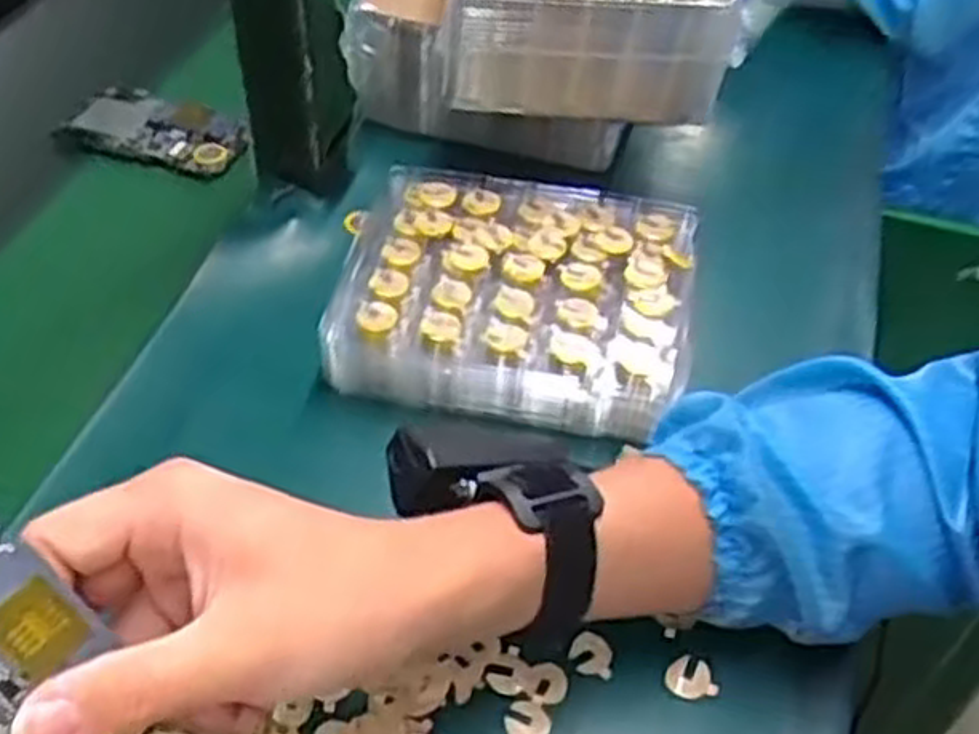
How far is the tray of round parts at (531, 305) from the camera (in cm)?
55.2
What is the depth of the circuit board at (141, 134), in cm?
69.8
